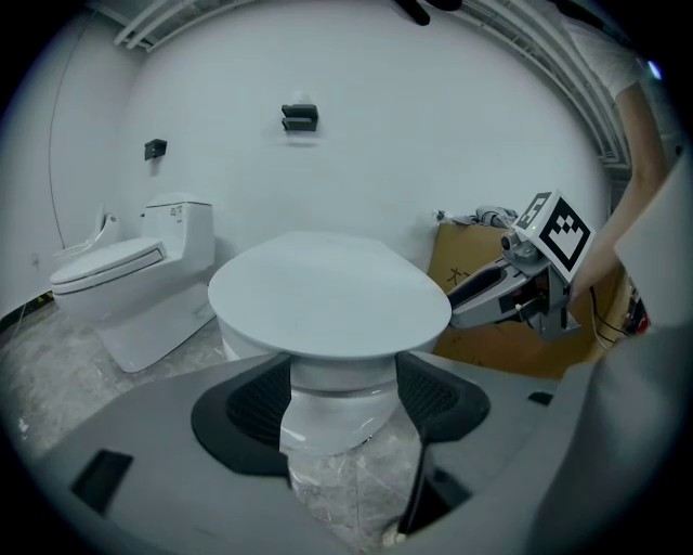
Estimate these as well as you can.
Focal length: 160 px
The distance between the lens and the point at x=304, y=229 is 0.84 m.
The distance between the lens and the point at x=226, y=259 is 0.89 m.
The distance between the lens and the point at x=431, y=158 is 0.71 m.
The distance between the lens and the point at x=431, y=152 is 0.70 m.
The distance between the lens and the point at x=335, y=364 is 0.09 m.
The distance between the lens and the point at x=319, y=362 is 0.09 m.
